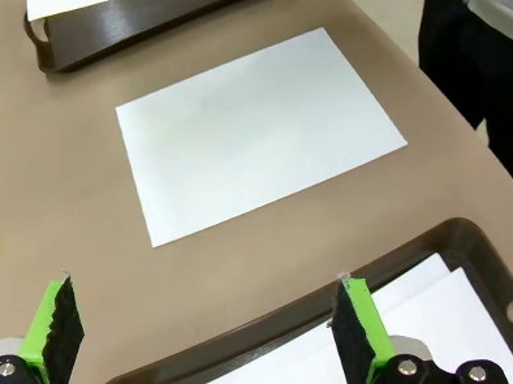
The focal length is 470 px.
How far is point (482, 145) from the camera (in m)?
0.461
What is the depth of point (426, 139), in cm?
48.1
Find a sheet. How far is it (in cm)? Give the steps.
Position in the image: (284, 117)
Edge pixels: (134, 179), (364, 85)
Size in the image = sqrt((364 - 134)^2 + (179 - 85)^2) = 248 px
Actual size: about 29.5 cm
Distance = focal length * actual size / size in the image = 470 * 29.5 / 248 = 55.9 cm
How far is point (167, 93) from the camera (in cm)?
60.1
